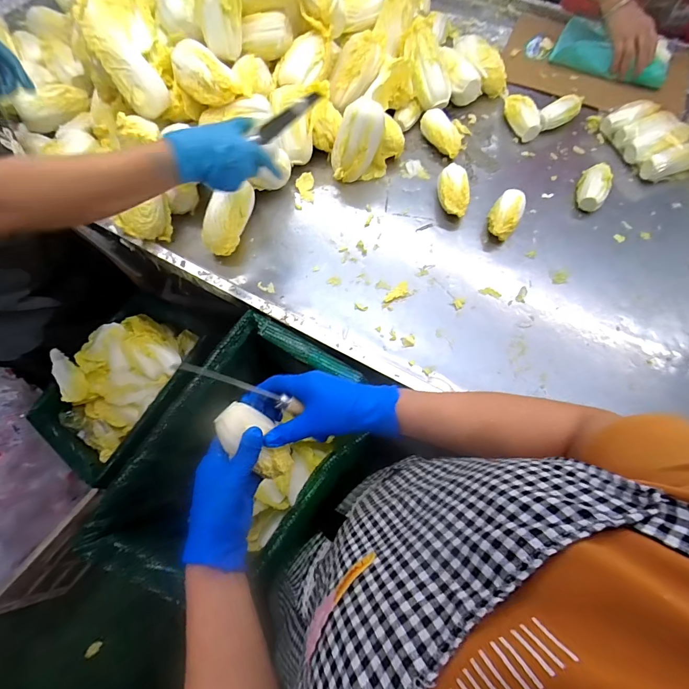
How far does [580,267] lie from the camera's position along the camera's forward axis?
2.139 feet

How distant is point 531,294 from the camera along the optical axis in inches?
25.71

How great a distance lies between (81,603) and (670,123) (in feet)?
6.292

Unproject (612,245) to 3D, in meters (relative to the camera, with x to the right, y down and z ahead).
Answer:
(0.509, -0.187, 0.708)

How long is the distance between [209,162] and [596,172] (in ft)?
2.323

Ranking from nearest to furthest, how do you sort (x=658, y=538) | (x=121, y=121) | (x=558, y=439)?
(x=658, y=538) < (x=558, y=439) < (x=121, y=121)

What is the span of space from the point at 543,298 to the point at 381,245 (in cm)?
30.0

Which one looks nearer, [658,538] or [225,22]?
[658,538]

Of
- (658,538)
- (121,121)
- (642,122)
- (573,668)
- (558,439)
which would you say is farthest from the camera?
(642,122)

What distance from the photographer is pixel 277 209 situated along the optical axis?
0.736 m

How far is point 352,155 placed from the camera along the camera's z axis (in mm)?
703

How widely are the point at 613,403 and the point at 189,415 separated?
687mm

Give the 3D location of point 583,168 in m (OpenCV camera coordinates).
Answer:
(0.498, -0.367, 0.779)

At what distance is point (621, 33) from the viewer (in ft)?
2.673

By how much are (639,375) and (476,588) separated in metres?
0.595

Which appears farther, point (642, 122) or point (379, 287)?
point (642, 122)

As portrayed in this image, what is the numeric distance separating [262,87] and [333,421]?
0.636m

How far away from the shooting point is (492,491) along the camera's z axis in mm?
248

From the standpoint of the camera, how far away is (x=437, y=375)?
1.917ft

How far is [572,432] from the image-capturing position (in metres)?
0.344

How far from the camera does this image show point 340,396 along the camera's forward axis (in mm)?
386

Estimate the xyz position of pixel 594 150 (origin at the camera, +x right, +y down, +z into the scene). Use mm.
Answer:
(537, -417, 801)
